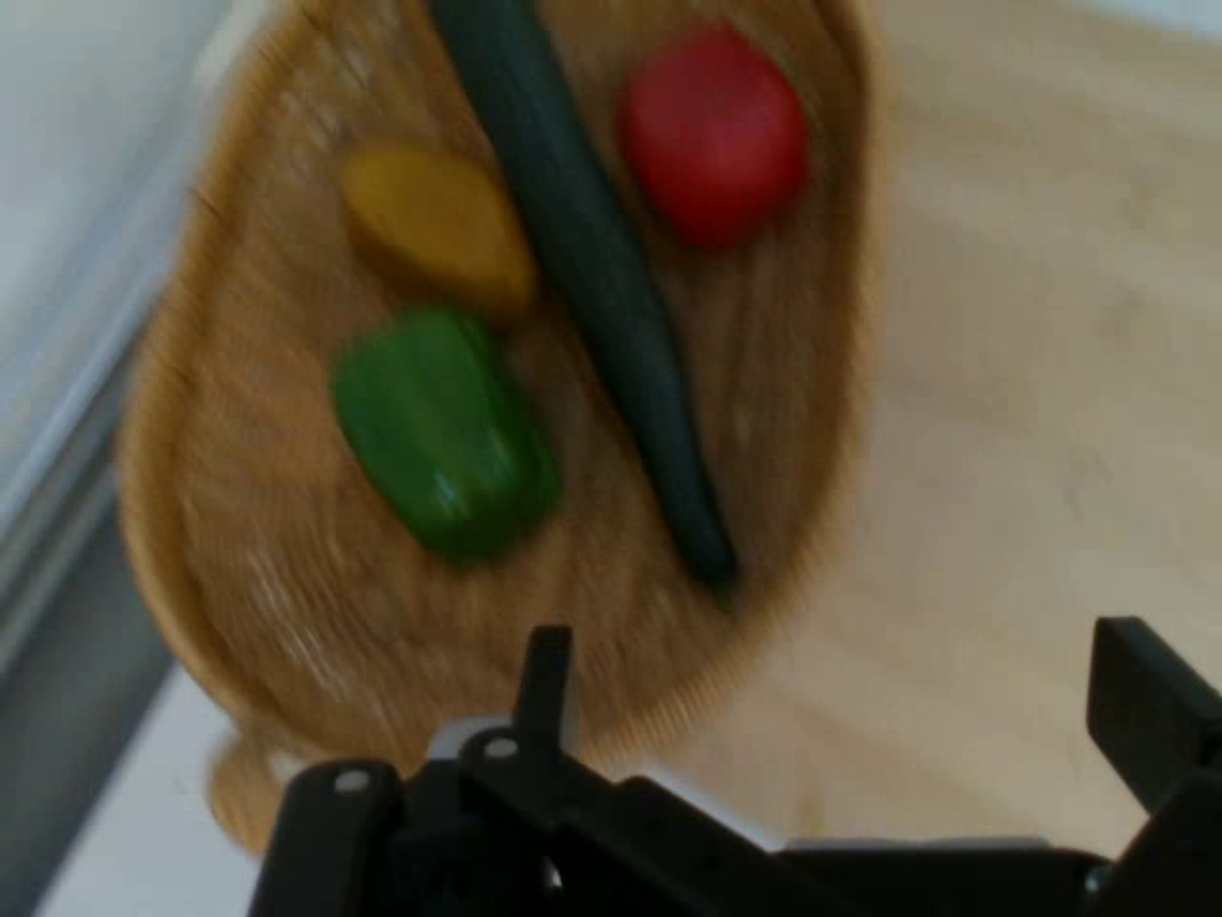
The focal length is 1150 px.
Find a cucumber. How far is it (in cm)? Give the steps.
Location: (592, 256)
Endpoints: (563, 299), (647, 261)
Size in pixels = √((647 - 563)² + (299 - 261)²) = 92 px
Real size ≈ 3.5 cm
Distance from the camera = focal length × real size / size in pixels = 1150 × 3.5 / 92 = 43.8 cm
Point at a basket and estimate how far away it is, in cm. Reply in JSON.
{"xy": [337, 639], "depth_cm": 43.7}
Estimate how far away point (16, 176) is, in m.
0.566
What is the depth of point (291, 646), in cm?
43.3
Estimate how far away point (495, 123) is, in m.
0.440
